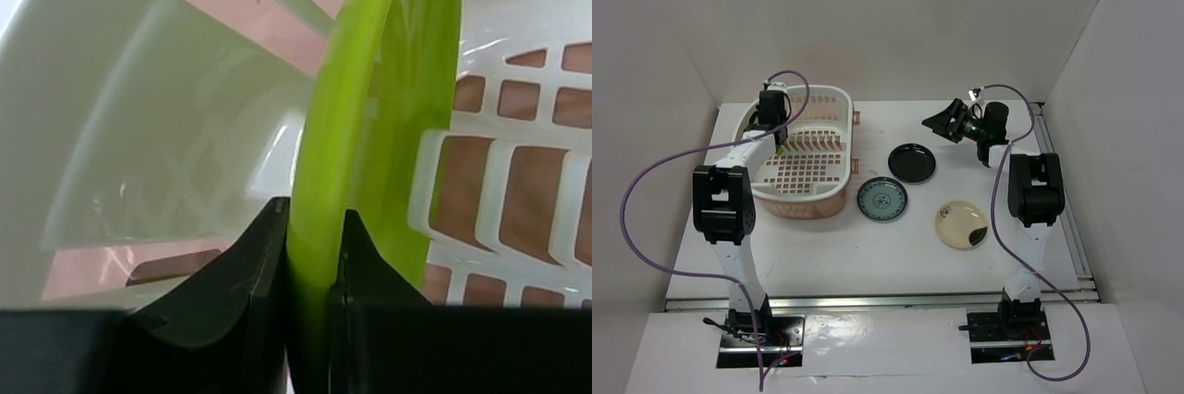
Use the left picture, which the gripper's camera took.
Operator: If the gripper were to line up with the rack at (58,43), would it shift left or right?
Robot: left
